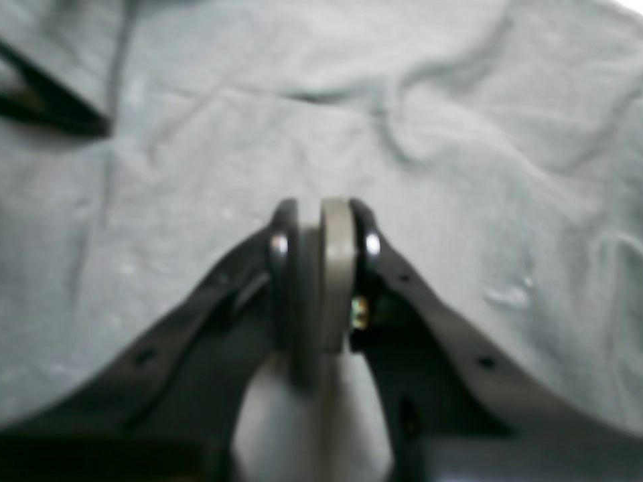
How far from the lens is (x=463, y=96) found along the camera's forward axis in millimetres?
174

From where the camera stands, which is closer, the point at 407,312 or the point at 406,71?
the point at 407,312

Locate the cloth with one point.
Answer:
[482,132]

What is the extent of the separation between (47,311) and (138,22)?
0.12 m

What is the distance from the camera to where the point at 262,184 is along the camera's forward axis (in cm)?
14.7

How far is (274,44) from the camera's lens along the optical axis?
0.15 metres

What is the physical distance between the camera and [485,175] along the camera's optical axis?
16.0 centimetres

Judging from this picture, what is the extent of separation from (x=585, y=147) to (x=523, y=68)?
5.0 cm

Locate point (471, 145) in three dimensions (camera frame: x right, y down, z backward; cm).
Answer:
(6.6, -4.2, -16.1)

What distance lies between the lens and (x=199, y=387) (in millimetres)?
68

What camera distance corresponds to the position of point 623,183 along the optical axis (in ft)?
0.58

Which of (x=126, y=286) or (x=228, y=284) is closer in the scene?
(x=228, y=284)

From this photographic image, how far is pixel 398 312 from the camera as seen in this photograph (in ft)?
0.26

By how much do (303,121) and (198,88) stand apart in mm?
44

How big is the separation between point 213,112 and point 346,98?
57 millimetres

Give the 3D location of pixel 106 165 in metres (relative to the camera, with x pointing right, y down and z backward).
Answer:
(-0.080, -0.028, -0.133)

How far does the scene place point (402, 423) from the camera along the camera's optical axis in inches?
3.20
